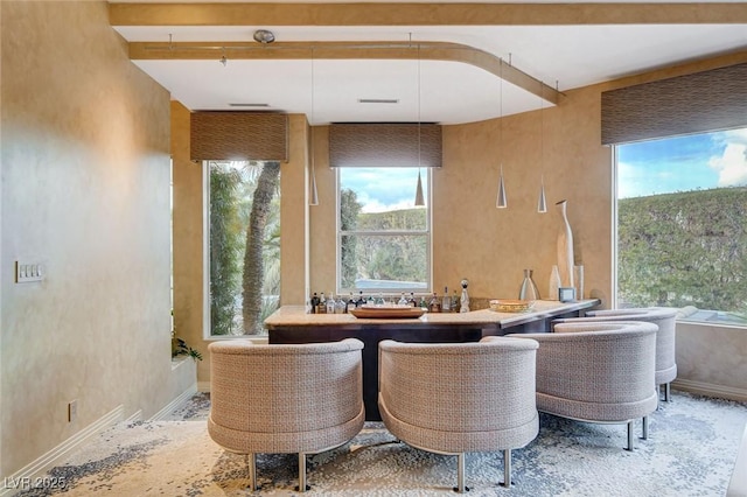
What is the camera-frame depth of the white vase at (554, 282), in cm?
441.4
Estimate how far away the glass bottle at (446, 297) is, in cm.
524.6
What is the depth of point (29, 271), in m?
2.385
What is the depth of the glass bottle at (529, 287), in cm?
468.4
